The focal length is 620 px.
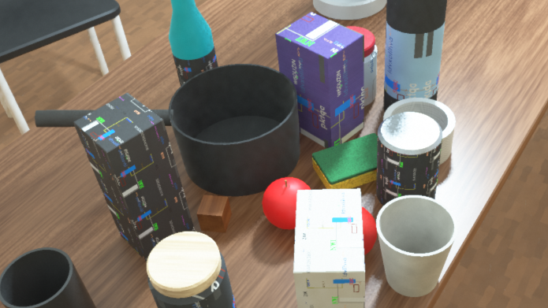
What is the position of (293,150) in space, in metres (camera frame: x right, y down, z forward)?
(0.026, -0.004, 0.825)

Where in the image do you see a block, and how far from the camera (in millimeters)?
(214, 213), 756 millimeters

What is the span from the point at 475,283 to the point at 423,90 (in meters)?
0.901

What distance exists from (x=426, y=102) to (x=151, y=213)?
15.76 inches

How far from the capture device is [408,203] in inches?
26.49

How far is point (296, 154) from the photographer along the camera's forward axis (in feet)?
2.761

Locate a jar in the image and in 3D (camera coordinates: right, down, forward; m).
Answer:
(193,286), at (-0.073, 0.120, 0.560)

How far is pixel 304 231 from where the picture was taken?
54.2 centimetres

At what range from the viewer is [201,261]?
57.8cm

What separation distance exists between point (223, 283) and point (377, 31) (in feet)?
2.066

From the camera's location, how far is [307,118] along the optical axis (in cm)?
86.2

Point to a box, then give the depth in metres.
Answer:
[324, 77], 0.782 metres

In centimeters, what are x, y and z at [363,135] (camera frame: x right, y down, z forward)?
(12.7, -2.6, 88.0)

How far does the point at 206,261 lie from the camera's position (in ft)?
1.896

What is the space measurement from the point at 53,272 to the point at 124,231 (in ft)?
0.353

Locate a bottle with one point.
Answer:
(188,29)

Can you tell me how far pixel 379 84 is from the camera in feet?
3.159

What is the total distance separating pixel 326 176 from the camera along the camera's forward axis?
0.794m
